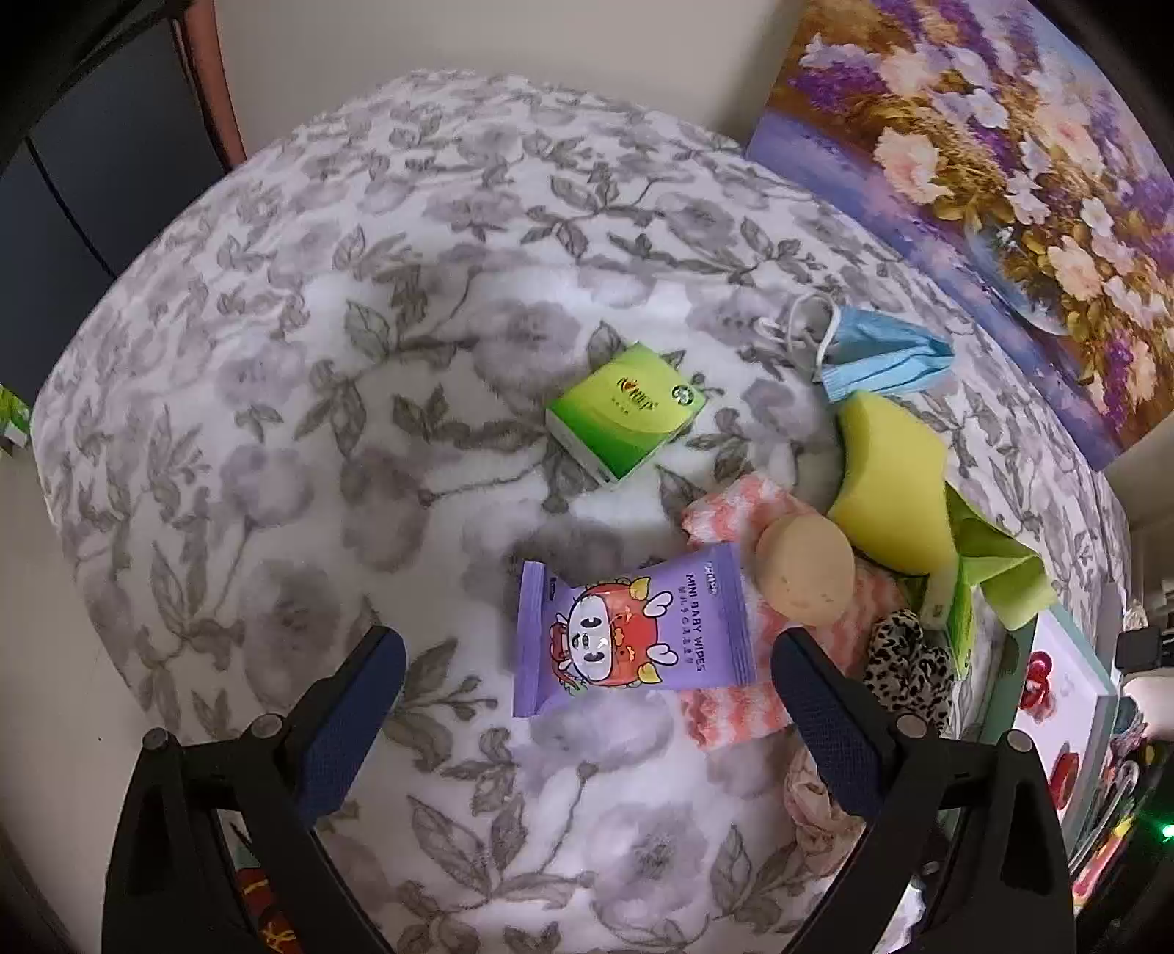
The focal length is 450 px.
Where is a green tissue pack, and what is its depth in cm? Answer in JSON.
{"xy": [628, 410], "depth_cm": 20.0}
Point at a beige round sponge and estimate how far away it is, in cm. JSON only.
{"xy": [805, 577], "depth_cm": 16.4}
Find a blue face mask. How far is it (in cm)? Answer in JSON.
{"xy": [880, 357], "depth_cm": 20.3}
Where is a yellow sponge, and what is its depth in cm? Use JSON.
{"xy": [888, 483], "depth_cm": 18.6}
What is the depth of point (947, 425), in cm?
25.4
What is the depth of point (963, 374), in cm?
27.6
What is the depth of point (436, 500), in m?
0.202
